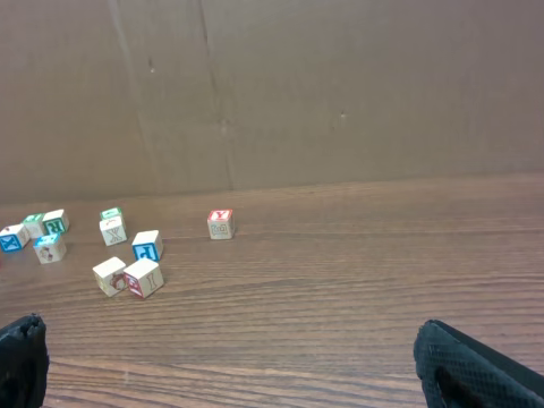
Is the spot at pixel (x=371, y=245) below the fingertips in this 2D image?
No.
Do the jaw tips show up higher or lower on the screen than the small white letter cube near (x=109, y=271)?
In the image, the jaw tips appear lower than the small white letter cube near (x=109, y=271).
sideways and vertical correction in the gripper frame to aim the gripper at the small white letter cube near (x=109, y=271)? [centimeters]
Aligning the claw with the small white letter cube near (x=109, y=271) in the gripper's frame takes 15.4 centimeters to the left and 17.8 centimeters down.
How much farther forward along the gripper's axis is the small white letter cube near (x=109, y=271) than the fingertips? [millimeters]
The forward offset of the small white letter cube near (x=109, y=271) from the gripper's fingertips along the gripper's pointing direction is 281 millimeters.
